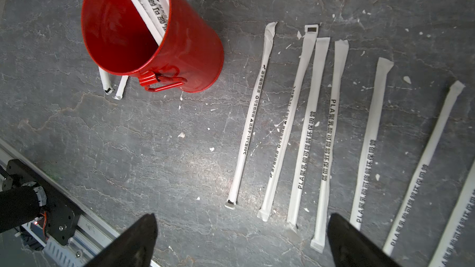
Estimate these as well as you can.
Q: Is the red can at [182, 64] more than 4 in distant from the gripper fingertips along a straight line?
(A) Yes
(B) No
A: A
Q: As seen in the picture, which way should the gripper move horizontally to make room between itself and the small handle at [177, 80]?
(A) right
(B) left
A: A
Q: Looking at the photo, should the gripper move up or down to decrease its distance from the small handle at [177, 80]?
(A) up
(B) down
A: A
